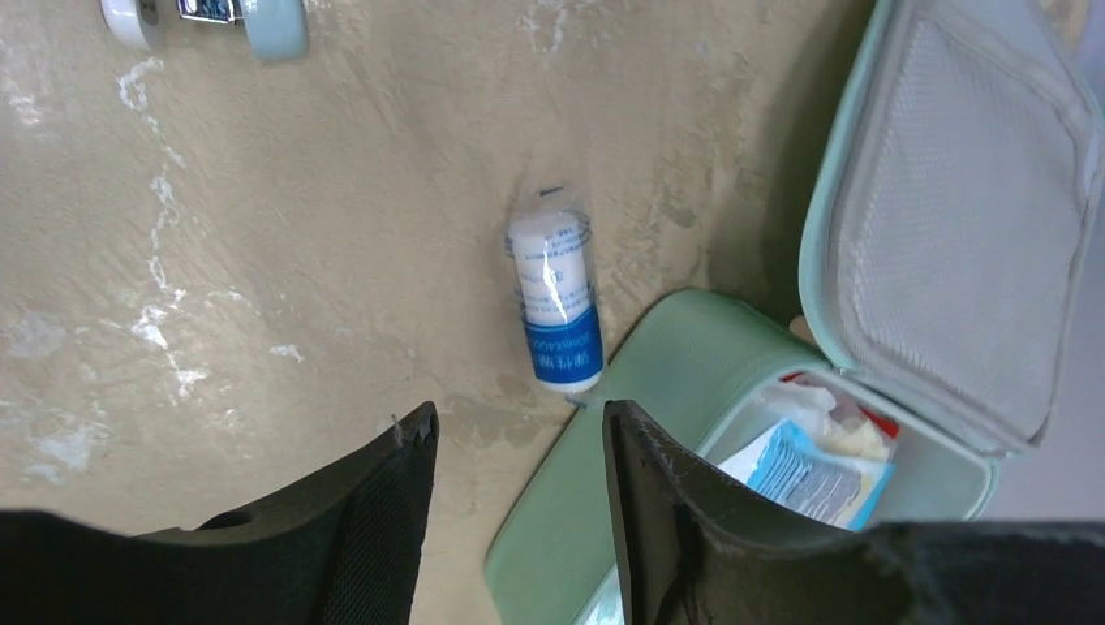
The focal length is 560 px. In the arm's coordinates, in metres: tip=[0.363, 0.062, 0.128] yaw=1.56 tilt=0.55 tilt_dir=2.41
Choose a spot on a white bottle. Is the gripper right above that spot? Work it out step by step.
White bottle: pixel (550, 228)
Going straight down, the gripper lands at: (442, 274)
Gap right in the image ~ 0.039 m
Gap up in the image ~ 0.024 m
Image right, in the arm's axes = (cos(yaw), sin(yaw)) = (cos(1.56), sin(1.56)) = (0.011, 1.000)
Image up, in the arm's axes = (-sin(yaw), cos(yaw)) = (-1.000, 0.011)
Move = gap right * image right + gap up * image up = 0.039 * (0.011, 1.000) + 0.024 * (-1.000, 0.011) = (-0.024, 0.039) m
Target = tip + move = (0.363, 0.062) + (-0.024, 0.039) = (0.339, 0.101) m
Distance to move = sqrt((-0.024)**2 + 0.039**2) = 0.046 m
Lined up (within 0.02 m)? 0.046 >= 0.02, so no
